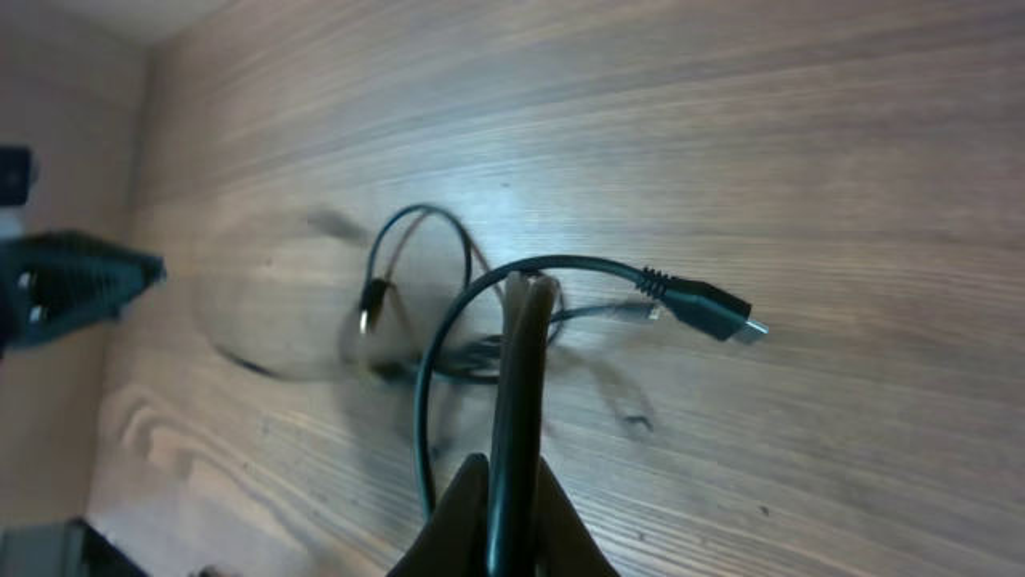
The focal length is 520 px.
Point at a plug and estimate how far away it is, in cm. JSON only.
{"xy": [699, 303], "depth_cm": 31.6}
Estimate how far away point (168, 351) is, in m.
0.723
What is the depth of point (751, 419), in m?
0.293
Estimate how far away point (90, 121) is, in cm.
82.3
